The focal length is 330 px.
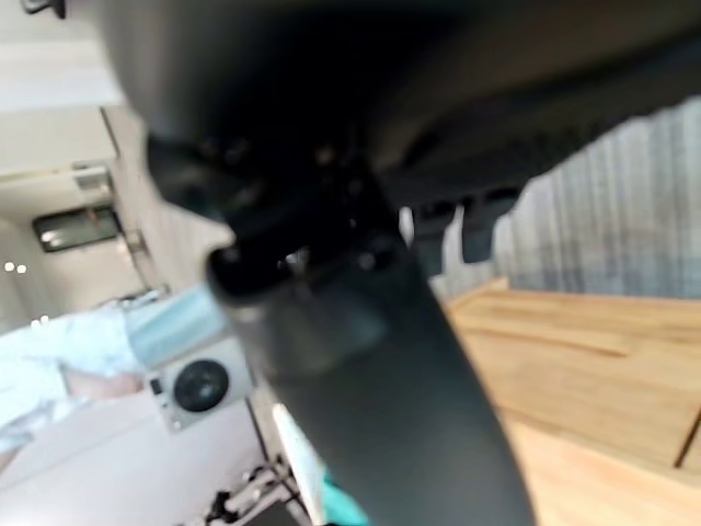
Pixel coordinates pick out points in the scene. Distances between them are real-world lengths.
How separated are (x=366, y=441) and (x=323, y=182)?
52 millimetres

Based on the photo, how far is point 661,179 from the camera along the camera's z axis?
0.507 meters

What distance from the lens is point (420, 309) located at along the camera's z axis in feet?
0.219

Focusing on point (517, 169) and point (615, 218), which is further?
point (615, 218)

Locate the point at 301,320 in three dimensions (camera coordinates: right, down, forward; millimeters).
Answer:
(-9, 8, 58)

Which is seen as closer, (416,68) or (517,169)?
(416,68)

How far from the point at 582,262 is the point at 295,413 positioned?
71.5 centimetres

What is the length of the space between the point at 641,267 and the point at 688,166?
168 millimetres

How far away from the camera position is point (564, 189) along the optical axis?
0.610 m

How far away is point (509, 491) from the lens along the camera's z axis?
80 millimetres

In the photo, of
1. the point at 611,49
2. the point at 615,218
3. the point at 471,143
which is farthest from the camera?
the point at 615,218

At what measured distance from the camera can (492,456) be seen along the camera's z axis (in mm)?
75

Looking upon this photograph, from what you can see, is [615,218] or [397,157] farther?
[615,218]

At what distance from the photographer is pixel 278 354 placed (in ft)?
0.199

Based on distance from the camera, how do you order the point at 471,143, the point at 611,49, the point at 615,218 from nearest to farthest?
the point at 611,49, the point at 471,143, the point at 615,218

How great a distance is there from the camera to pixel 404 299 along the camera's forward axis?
2.55 inches

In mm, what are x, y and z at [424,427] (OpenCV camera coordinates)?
(15, 31, 68)

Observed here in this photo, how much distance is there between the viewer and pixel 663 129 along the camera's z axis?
0.488m

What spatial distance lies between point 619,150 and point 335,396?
68.2cm

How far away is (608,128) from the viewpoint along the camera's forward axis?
0.223ft

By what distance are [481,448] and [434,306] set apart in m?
0.034

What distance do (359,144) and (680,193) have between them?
0.664 metres

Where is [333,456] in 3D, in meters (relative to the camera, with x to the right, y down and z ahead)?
(-0.004, 0.039, 0.072)
